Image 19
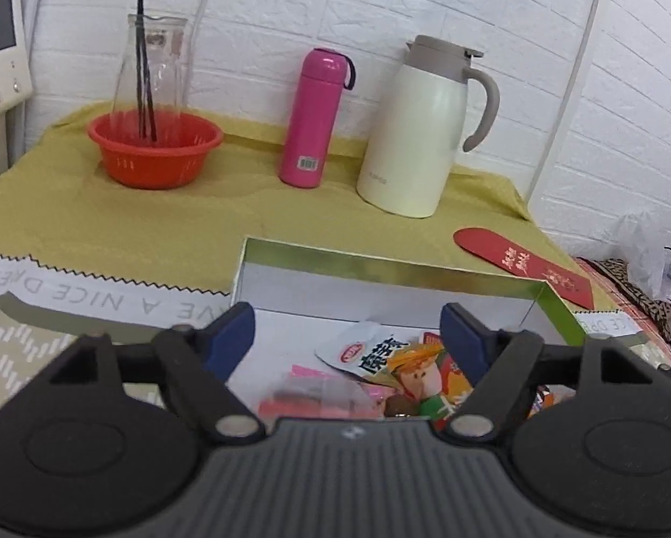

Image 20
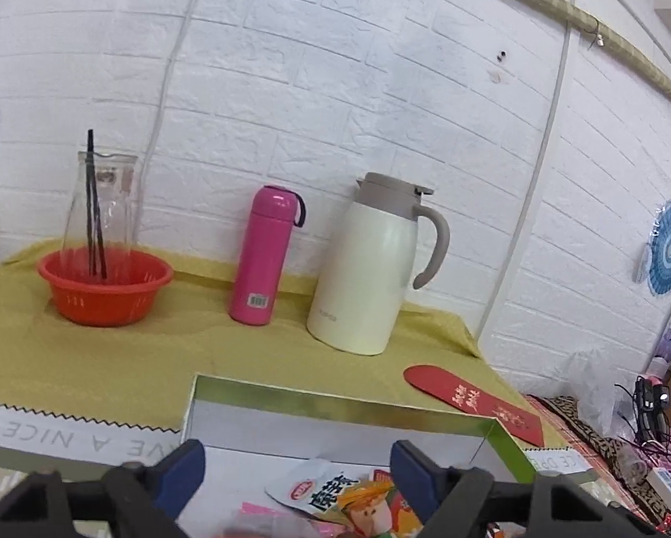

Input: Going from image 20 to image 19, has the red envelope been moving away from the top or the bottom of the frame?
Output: the bottom
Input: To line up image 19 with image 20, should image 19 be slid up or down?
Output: down
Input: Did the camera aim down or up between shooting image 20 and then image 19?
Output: down
